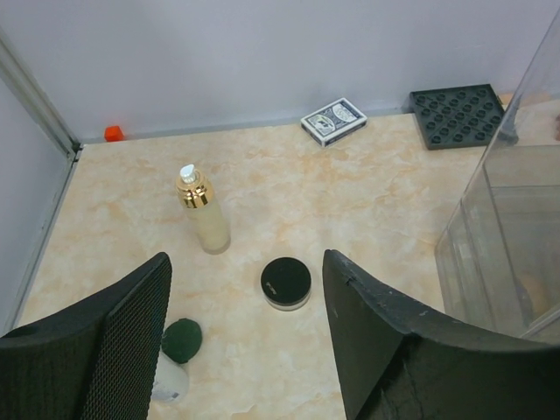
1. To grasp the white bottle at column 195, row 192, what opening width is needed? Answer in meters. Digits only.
0.039
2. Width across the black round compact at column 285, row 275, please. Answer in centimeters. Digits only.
6.1
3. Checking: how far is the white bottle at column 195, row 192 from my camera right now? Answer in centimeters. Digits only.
43.0
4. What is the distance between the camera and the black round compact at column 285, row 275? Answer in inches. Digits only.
18.5
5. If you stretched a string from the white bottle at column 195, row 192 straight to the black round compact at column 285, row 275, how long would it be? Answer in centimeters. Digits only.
15.2
